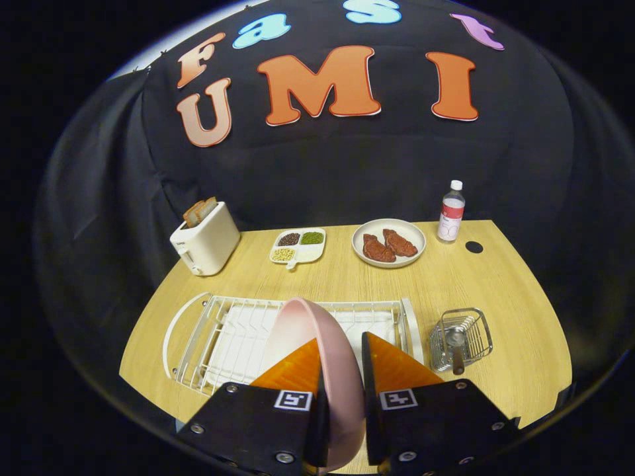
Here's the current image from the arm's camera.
the white toaster at (206, 240) to the bottle at (452, 213) dist (metres) ... 0.640
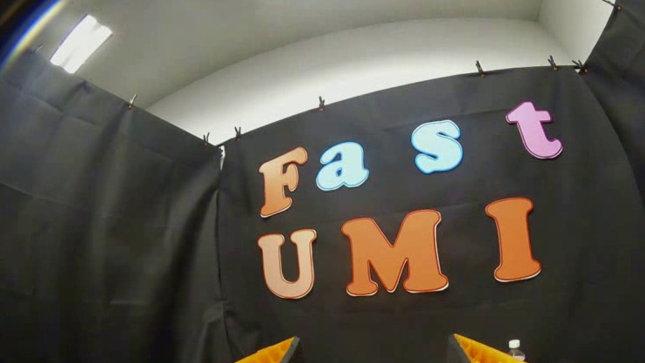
the spot at (285, 44) to the small bottle at (516, 349) dist (metres) ... 2.742
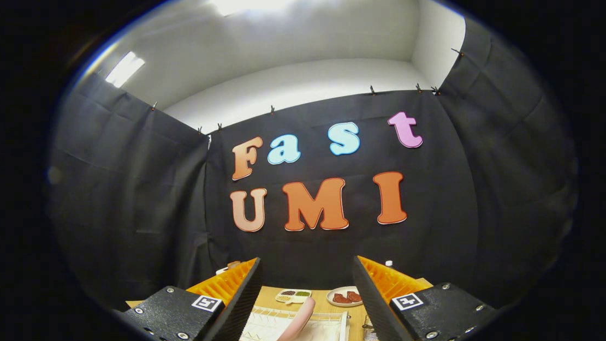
the small divided dish at (292, 295) to the white plate at (344, 292) dist (metres) ... 0.250
